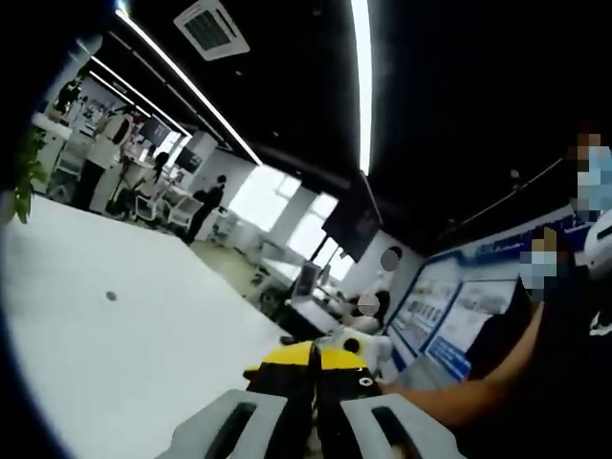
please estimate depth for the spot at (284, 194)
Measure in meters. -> The spot at (284, 194) sits about 5.267 meters away.
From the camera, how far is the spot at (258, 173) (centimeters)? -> I'd estimate 543.4 centimeters.
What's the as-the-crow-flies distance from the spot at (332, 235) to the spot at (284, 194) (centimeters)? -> Approximately 459.7 centimeters.
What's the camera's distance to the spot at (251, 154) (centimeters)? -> Close to 479.4 centimeters.
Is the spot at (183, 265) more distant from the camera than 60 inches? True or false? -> false
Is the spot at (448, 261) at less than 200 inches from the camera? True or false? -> true
